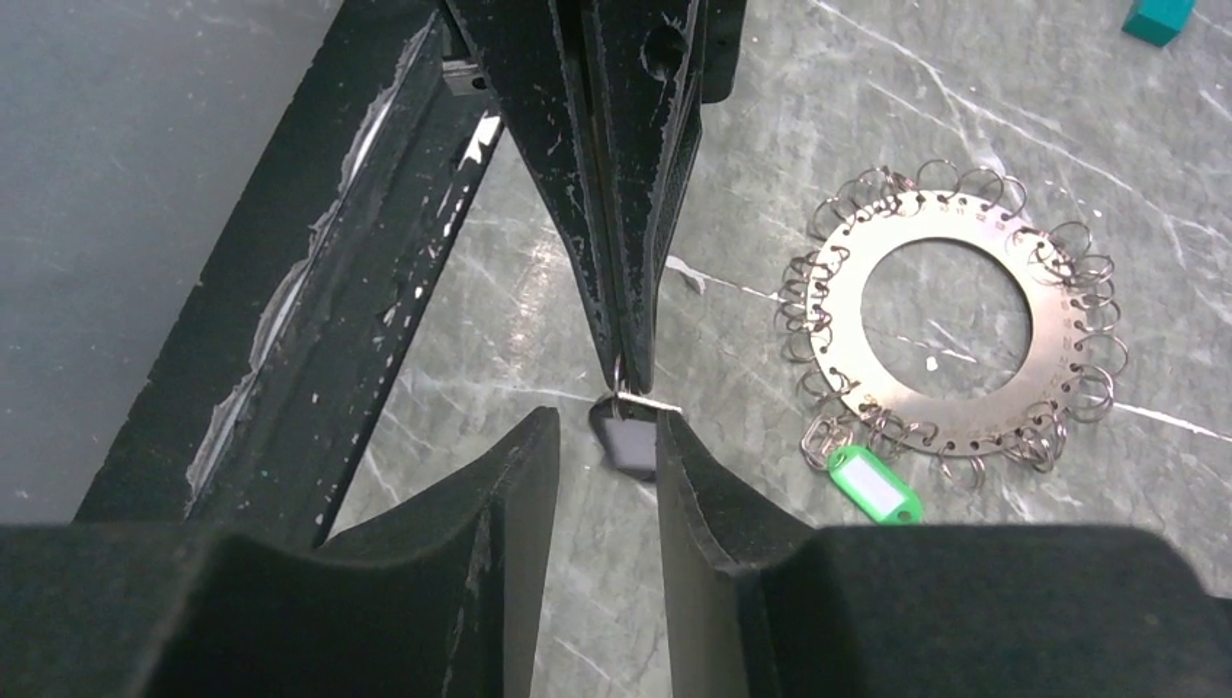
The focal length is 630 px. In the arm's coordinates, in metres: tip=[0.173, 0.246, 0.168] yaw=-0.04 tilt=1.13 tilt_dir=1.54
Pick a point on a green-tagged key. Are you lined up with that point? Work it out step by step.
Green-tagged key: at (875, 487)
Going straight down, the gripper lands at: (622, 471)
Gap right in the picture ≈ 0.118 m
Gap up in the picture ≈ -0.008 m
Picture right, in the arm's axes = (cos(yaw), sin(yaw)) = (cos(-0.04), sin(-0.04)) = (0.999, -0.040)
Picture up, in the arm's axes = (-sin(yaw), cos(yaw)) = (0.040, 0.999)
Move = gap right * picture right + gap up * picture up = 0.118 * (0.999, -0.040) + (-0.008) * (0.040, 0.999) = (0.118, -0.013) m
New position = tip + move = (0.173, 0.246) + (0.118, -0.013) = (0.291, 0.233) m
Distance to move = sqrt(0.118^2 + (-0.013)^2) = 0.119 m
Lined up (within 0.02 m)? 0.119 >= 0.02, so no
